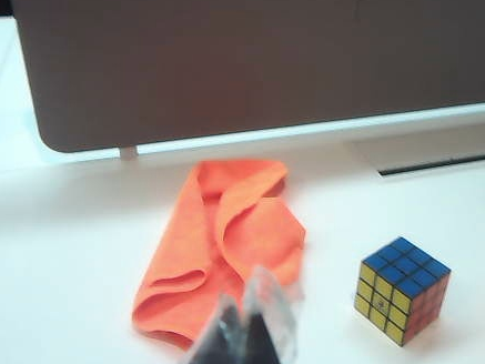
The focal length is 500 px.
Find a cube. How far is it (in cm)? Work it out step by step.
Location: (403, 283)
Edge pixels: (366, 258), (435, 317)
Apparent size = sqrt((435 - 366)**2 + (317 - 258)**2) = 91 px
True size ~ 8.6 cm
Depth = focal length * true size / apparent size = 500 * 8.6 / 91 = 47.3 cm
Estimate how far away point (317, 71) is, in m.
0.718
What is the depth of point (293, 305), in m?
0.479
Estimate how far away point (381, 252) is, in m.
0.463
